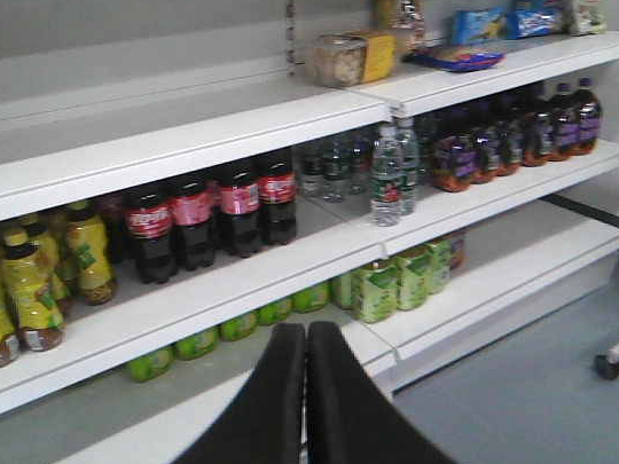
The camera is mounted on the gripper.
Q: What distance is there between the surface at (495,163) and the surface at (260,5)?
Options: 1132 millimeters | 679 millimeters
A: 679 millimeters
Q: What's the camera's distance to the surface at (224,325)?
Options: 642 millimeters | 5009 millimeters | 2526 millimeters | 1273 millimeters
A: 1273 millimeters
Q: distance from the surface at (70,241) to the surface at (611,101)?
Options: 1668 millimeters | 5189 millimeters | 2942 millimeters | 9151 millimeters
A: 1668 millimeters
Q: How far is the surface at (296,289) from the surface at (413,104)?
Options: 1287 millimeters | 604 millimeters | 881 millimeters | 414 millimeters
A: 414 millimeters
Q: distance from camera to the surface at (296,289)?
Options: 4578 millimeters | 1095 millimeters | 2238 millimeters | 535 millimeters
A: 1095 millimeters
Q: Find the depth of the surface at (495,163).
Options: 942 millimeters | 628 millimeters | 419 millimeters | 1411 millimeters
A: 1411 millimeters
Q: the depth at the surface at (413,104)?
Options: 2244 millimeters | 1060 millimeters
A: 1060 millimeters
